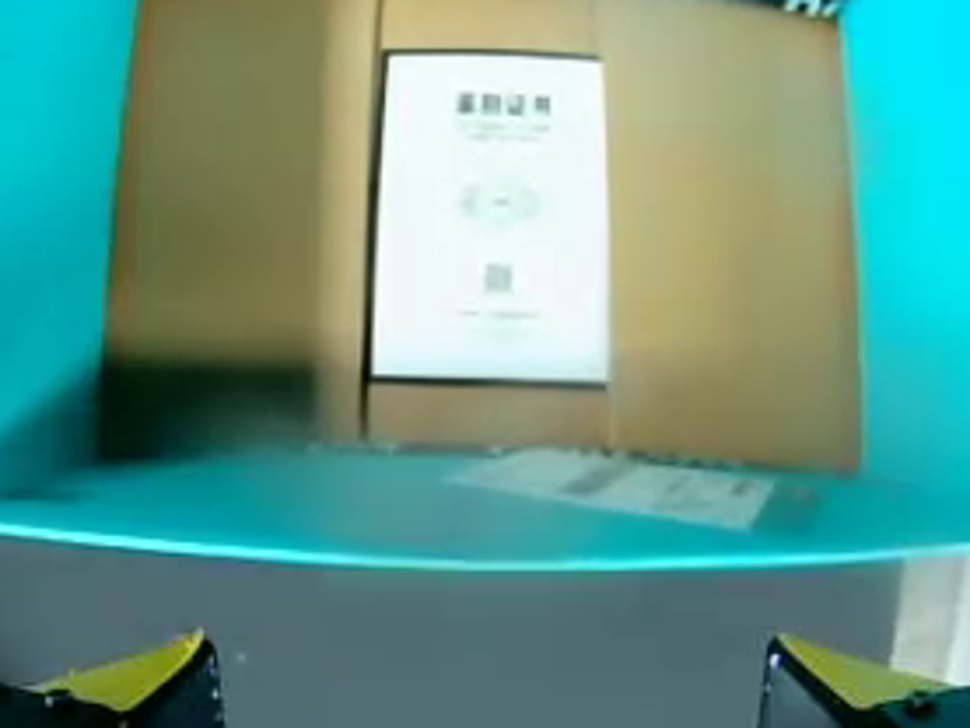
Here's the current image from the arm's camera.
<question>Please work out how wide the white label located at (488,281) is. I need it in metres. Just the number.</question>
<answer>0.11</answer>
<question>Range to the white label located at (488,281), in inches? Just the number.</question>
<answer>14</answer>
